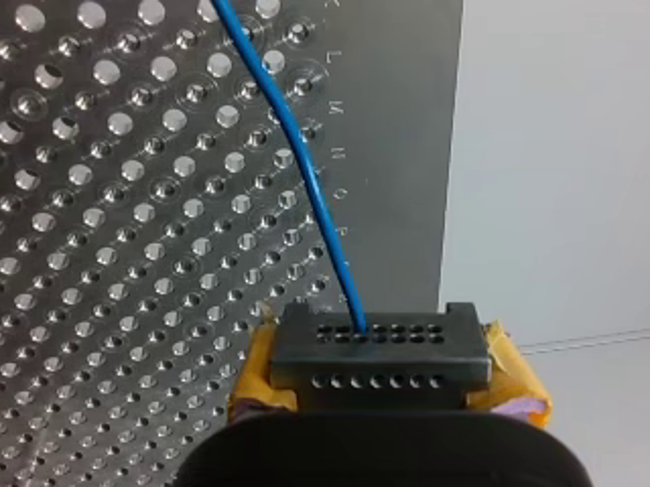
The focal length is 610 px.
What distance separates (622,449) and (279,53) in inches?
43.73

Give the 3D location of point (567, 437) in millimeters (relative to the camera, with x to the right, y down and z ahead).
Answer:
(456, 365, 1115)

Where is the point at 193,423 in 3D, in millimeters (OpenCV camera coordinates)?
(-72, 99, 341)

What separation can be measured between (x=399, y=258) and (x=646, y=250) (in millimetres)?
1078

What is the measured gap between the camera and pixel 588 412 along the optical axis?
115.6cm

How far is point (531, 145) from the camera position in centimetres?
101.3

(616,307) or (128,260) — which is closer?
(128,260)

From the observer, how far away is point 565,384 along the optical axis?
4.005ft

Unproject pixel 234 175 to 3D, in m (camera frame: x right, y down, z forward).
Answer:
(-0.037, -0.028, 0.257)

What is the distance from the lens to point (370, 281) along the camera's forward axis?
0.297m

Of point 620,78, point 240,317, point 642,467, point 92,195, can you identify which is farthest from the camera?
point 642,467

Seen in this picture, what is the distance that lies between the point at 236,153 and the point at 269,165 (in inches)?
0.55

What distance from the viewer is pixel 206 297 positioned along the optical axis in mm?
292

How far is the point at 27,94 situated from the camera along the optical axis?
9.08 inches

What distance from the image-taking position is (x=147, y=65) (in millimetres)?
229

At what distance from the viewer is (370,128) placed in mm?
251

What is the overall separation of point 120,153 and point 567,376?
46.89 inches

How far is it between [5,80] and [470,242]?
0.975 m

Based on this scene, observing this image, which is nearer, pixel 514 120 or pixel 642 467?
pixel 514 120

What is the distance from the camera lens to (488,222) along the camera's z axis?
1.099m

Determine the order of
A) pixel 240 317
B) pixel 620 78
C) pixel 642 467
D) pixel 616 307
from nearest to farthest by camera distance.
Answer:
pixel 240 317, pixel 620 78, pixel 642 467, pixel 616 307

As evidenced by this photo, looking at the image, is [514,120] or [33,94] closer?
[33,94]

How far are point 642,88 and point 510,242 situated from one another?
1.119ft
